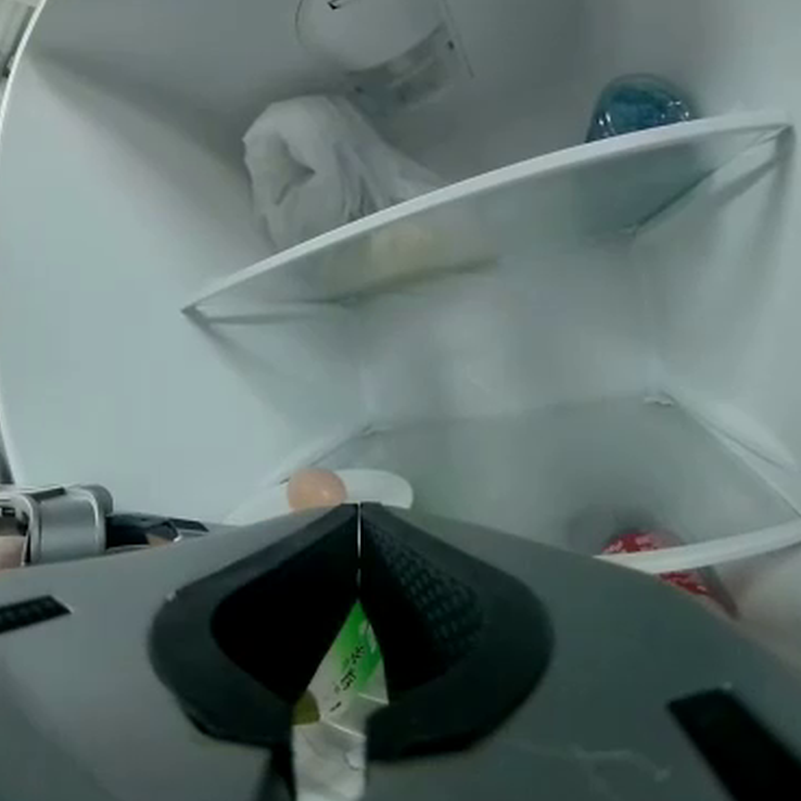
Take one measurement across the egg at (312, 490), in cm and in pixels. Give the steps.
Physical size ≈ 4.5 cm
Edge pixels: (287, 490), (346, 490)
Size in the image = 346 - 287 = 59 px
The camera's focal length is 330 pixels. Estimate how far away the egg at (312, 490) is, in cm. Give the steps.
Distance = focal length · physical size / size in the image = 330 · 4.5 / 59 = 25.2 cm
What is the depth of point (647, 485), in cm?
23.7
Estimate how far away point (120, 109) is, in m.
0.211
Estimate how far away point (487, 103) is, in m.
0.326
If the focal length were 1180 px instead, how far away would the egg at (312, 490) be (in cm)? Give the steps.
Distance = focal length · physical size / size in the image = 1180 · 4.5 / 59 = 90.0 cm
